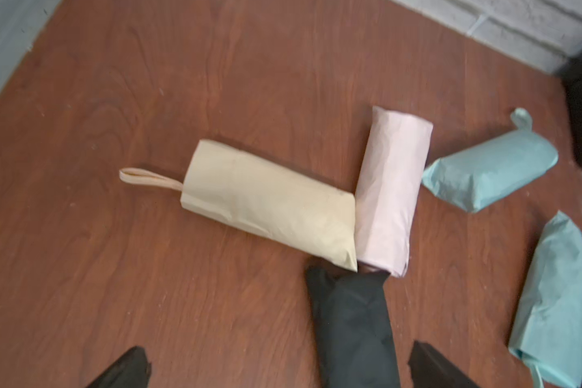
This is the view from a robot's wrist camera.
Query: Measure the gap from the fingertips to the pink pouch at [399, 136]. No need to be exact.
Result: 26 cm
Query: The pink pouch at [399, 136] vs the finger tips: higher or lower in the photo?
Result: higher
